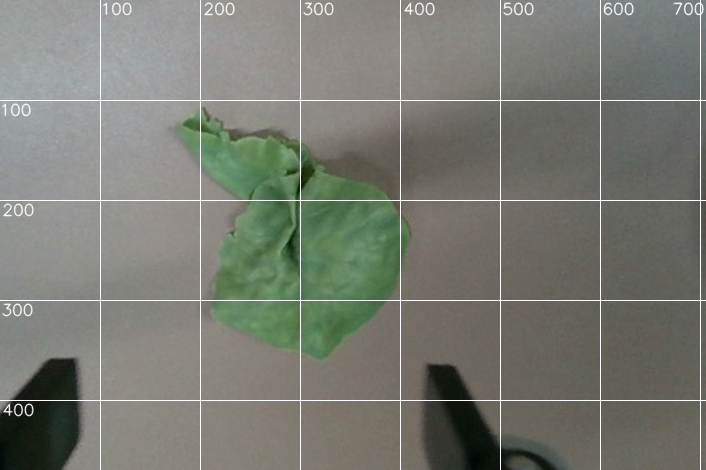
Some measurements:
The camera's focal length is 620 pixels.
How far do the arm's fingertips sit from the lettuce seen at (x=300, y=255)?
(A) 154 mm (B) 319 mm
A
